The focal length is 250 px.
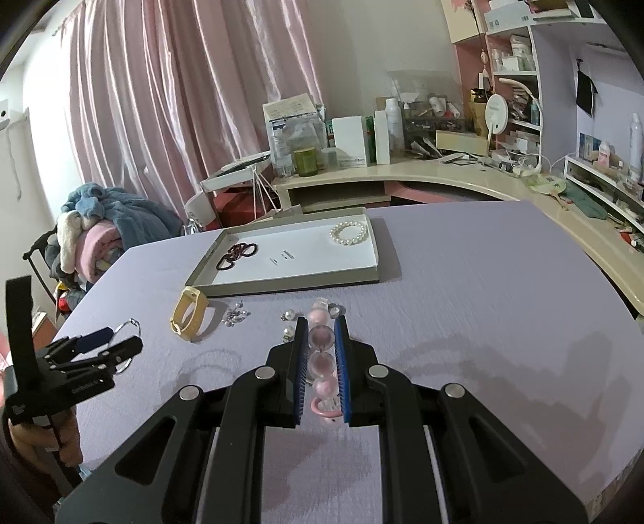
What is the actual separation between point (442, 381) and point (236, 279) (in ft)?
1.086

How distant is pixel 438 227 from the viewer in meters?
0.407

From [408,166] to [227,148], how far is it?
85.4 centimetres

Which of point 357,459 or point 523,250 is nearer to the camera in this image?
point 357,459

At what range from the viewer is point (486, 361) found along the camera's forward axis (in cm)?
19.5

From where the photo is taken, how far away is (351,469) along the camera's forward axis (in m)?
0.145

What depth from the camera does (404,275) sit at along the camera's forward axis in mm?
324

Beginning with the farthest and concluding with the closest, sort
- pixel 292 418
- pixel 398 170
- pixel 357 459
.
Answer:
1. pixel 398 170
2. pixel 357 459
3. pixel 292 418

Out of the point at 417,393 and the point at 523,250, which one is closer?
the point at 417,393

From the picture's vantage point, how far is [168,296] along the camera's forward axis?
38.6 centimetres

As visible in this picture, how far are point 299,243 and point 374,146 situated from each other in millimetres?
610

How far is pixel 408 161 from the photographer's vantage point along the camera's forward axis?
32.74 inches

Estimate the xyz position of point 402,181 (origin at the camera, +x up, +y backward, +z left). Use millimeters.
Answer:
(270, -771, -271)

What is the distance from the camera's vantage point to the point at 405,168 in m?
0.764

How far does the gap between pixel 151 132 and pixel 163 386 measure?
1291mm

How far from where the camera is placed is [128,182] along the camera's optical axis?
111.0cm

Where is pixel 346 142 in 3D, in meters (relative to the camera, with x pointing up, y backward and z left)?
(0.418, -0.798, -0.087)
